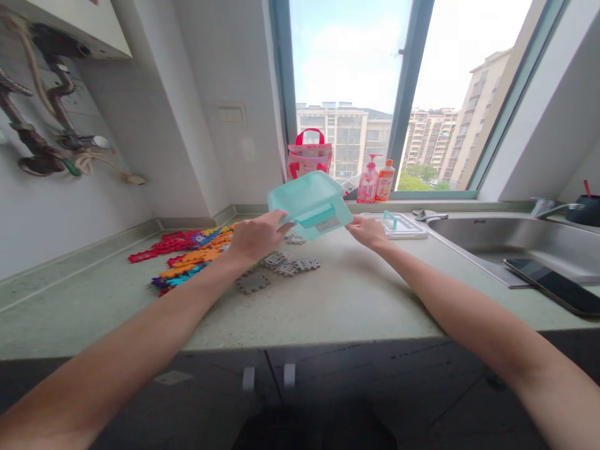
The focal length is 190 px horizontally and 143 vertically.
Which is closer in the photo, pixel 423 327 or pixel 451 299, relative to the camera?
pixel 451 299

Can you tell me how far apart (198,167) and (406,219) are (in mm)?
719

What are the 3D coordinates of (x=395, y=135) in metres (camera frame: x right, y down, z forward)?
(0.390, -0.479, 0.728)

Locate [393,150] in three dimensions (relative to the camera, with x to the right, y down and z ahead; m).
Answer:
(0.394, -0.408, 0.751)

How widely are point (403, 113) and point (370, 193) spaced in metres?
0.41

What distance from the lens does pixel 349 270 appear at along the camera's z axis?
1.340ft

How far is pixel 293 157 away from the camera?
66.7 centimetres

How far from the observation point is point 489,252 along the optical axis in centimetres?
68.0

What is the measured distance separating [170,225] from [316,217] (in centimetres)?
56.3

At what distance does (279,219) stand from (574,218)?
3.515 ft

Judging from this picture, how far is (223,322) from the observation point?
1.025ft

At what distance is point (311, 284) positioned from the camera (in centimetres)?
37.5

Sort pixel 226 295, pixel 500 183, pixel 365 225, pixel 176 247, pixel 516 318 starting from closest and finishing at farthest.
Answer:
pixel 516 318 < pixel 226 295 < pixel 365 225 < pixel 176 247 < pixel 500 183

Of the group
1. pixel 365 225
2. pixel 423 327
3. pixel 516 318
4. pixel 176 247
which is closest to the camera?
pixel 516 318

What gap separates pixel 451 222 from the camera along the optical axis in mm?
690

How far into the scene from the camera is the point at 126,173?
1.872 feet

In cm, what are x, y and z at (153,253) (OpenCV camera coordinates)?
(-36.1, 9.3, 54.2)

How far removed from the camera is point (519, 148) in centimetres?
62.5

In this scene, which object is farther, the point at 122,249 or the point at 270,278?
the point at 122,249

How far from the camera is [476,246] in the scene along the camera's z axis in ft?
2.24

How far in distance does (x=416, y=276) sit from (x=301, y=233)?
365mm

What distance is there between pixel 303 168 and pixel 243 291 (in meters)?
0.51
